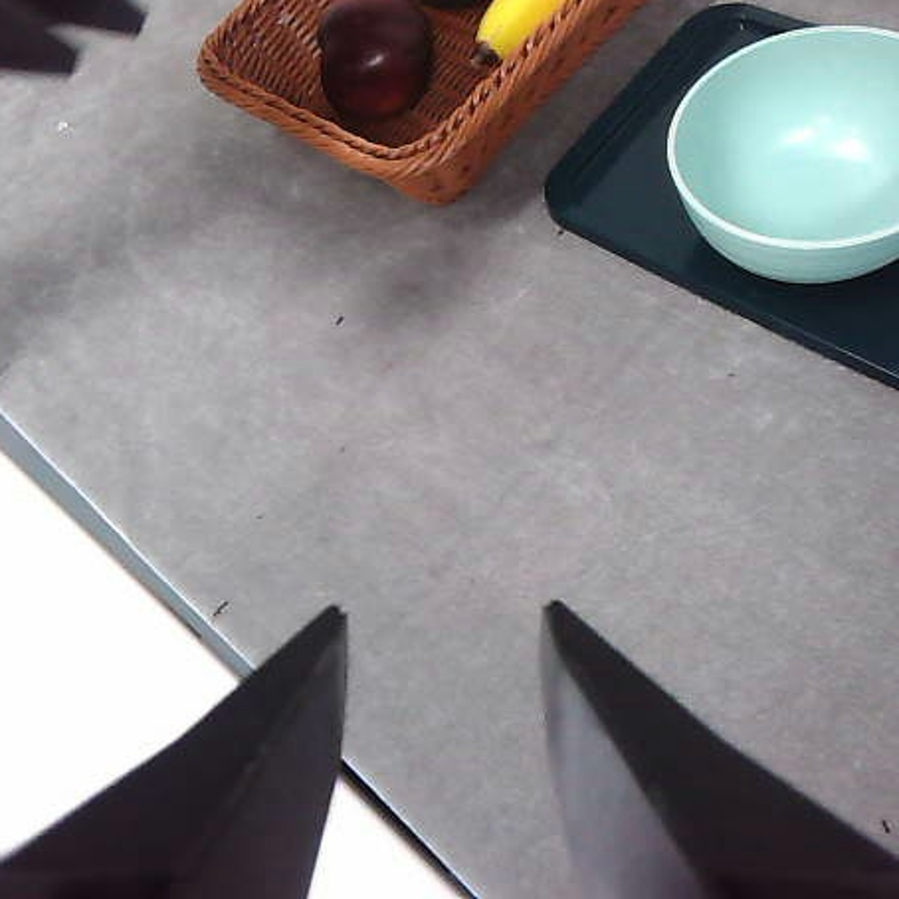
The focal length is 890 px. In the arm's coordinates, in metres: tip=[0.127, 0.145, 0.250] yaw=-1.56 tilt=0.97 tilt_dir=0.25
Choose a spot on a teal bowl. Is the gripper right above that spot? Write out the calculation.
Teal bowl: pixel (826, 145)
Where the gripper would land: (655, 849)
Error right in the image ≈ 0.116 m
Error up in the image ≈ 0.290 m
Image right, in the arm's axes = (cos(yaw), sin(yaw)) = (cos(-1.56), sin(-1.56)) = (0.011, -1.000)
Image up, in the arm's axes = (-sin(yaw), cos(yaw)) = (1.000, 0.011)
Move = error right × image right + error up × image up = 0.116 × (0.011, -1.000) + 0.290 × (1.000, 0.011) = (0.291, -0.113) m
Goal = tip + move = (0.127, 0.145) + (0.291, -0.113) = (0.418, 0.032) m
Length of the move = √(0.291² + (-0.113)²) = 0.312 m
Lined up (within 0.02 m)? 0.312 ≥ 0.02, so no
